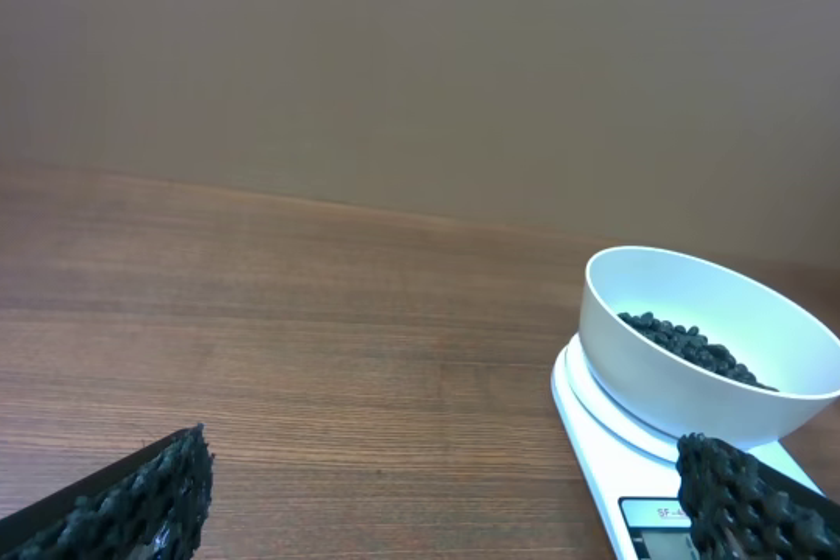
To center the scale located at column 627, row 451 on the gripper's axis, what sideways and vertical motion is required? 10.4 cm to the right / 15.6 cm down
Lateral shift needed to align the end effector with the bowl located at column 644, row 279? 14.8 cm to the right
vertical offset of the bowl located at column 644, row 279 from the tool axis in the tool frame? 10.2 cm down
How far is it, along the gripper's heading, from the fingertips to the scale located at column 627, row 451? 15.9 cm
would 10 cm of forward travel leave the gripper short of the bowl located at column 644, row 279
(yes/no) Yes
